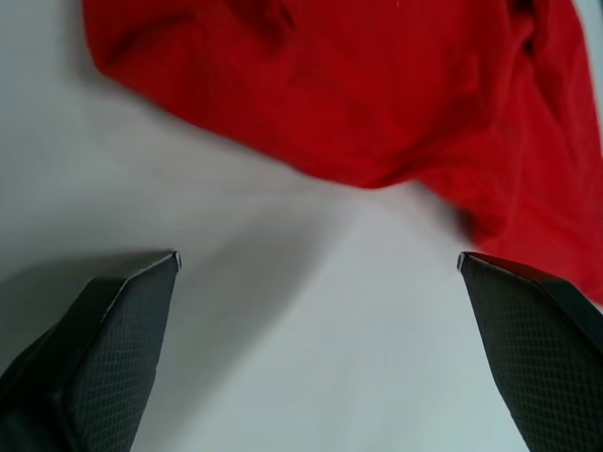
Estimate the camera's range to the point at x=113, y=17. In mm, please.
~75 millimetres
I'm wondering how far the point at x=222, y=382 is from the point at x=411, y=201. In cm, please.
~10.9 centimetres
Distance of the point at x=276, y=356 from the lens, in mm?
~119 millimetres
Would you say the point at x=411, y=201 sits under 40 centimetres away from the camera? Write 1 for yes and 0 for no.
1
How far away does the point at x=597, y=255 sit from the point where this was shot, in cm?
~27.2 centimetres
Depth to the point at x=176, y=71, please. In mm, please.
~79 millimetres
